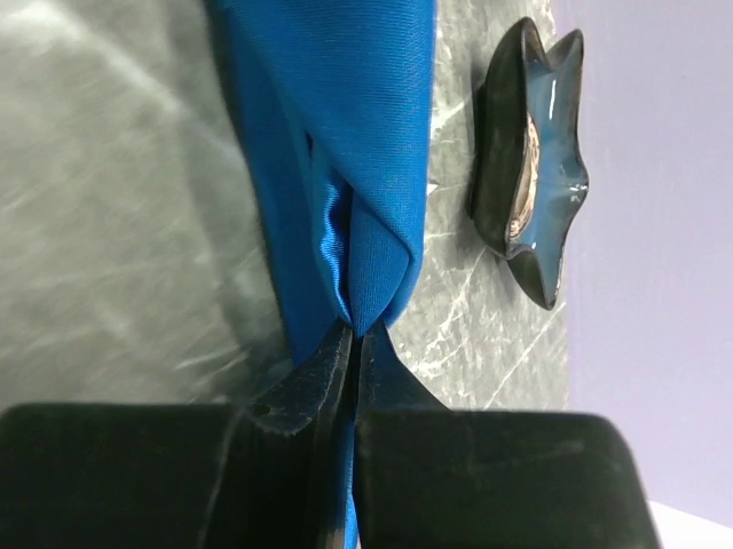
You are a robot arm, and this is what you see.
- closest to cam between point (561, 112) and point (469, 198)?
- Point (469, 198), I think.
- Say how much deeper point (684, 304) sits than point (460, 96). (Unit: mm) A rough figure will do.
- I'd say 220 mm.
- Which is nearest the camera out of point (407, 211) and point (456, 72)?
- That's point (407, 211).
